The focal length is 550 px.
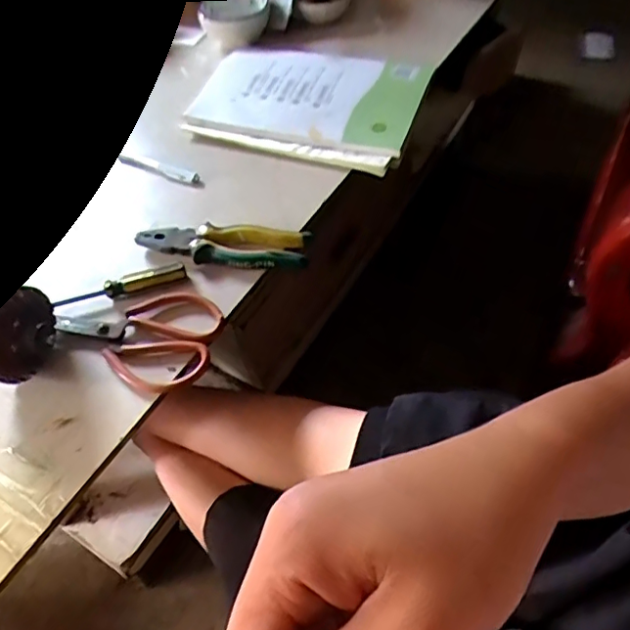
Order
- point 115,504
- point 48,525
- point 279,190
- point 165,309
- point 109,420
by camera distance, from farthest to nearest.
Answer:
point 115,504 > point 279,190 > point 165,309 > point 109,420 > point 48,525

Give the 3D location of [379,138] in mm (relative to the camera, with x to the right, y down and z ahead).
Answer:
(82, -226, 707)

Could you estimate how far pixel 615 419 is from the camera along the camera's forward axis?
19.9 centimetres

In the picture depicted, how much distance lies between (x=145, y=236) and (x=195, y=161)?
0.14m

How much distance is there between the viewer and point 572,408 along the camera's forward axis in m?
0.20

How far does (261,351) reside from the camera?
823mm

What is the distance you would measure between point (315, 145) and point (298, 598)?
0.62 m

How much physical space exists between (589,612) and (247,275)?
41.4 centimetres

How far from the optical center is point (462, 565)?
153mm

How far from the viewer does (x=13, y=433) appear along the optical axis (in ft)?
1.63

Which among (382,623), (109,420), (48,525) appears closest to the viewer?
(382,623)

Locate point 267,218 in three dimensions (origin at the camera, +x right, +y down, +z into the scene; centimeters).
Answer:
(-5.8, -11.7, 67.1)

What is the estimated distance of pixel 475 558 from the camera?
15.4cm

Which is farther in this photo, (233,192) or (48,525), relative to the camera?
(233,192)

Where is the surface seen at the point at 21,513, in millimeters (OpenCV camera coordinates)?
(-239, 161, 450)

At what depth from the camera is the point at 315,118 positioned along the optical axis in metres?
0.74

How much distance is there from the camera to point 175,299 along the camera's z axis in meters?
0.56

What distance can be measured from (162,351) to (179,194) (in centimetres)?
24.5

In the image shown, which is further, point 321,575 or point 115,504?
point 115,504

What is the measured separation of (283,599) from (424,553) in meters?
0.04

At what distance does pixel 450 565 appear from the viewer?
0.503 ft

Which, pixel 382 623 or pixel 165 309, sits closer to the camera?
pixel 382 623

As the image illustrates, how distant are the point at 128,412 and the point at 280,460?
157mm
